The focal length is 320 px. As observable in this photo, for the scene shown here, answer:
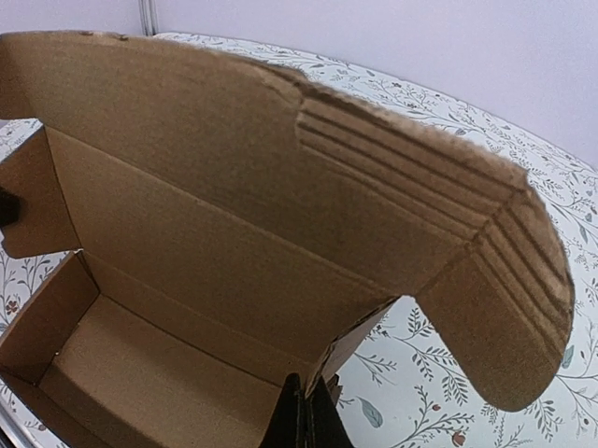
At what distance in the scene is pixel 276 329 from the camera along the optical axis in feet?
0.448

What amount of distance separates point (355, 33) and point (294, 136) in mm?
584

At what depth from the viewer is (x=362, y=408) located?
0.196 metres

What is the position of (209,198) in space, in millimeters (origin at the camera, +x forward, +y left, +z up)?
(94, 27, 7)

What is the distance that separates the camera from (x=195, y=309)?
158 millimetres

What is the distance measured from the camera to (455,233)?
0.199 feet

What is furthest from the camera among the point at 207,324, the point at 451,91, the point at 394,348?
the point at 451,91

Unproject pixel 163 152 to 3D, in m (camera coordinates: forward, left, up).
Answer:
(0.088, 0.041, 0.021)

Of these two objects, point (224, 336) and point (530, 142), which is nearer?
point (224, 336)

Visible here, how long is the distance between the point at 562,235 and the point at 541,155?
0.196 meters

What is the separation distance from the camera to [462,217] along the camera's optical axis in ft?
0.187

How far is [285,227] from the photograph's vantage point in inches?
3.47

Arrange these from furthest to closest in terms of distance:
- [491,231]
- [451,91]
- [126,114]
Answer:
1. [451,91]
2. [126,114]
3. [491,231]

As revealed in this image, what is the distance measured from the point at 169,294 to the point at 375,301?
0.376ft

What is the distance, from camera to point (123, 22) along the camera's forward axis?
598mm

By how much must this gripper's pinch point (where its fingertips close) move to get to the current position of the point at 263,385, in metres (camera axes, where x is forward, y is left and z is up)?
(0.099, 0.026, -0.055)

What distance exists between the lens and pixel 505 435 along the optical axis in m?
0.177

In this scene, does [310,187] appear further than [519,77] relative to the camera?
No

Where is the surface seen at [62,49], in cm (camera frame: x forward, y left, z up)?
(7.5, 8.0, 5.8)

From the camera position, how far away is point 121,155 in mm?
99

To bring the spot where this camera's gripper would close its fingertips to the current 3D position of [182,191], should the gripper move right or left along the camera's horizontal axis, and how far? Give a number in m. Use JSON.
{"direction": "left", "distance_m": 0.039}

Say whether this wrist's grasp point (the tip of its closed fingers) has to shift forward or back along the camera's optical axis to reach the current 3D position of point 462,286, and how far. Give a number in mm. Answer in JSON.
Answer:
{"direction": "back", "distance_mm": 28}

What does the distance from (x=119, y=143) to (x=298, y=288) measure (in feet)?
0.263

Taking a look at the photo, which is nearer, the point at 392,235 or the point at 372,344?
the point at 392,235

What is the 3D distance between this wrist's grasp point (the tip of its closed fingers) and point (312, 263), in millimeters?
40

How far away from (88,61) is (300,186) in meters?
0.077

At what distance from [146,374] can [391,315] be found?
7.59 inches
